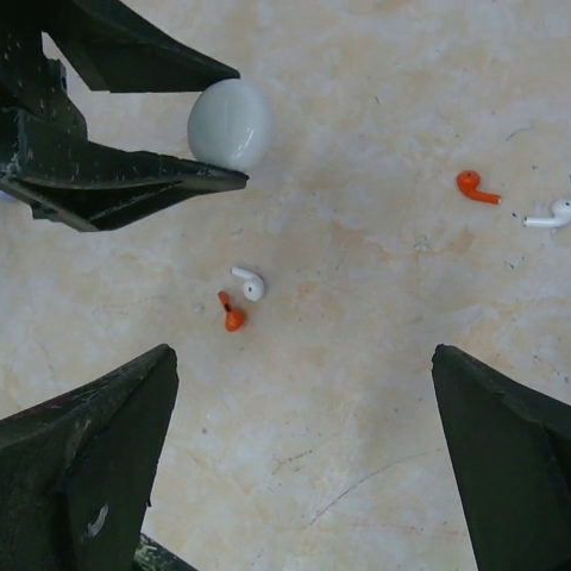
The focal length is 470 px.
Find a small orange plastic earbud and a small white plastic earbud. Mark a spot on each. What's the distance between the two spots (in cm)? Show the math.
Small orange plastic earbud: pixel (231, 312), depth ~ 33.5 cm
Small white plastic earbud: pixel (250, 282), depth ~ 33.5 cm
Difference in the image plane ~ 2.5 cm
Depth difference = 33.5 - 33.5 = 0.0 cm
Distance = sqrt(difference in the image plane**2 + depth difference**2) = sqrt(2.5**2 + 0.0**2) = 2.5 cm
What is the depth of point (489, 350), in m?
0.29
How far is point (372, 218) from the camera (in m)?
0.33
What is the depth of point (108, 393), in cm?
10.0
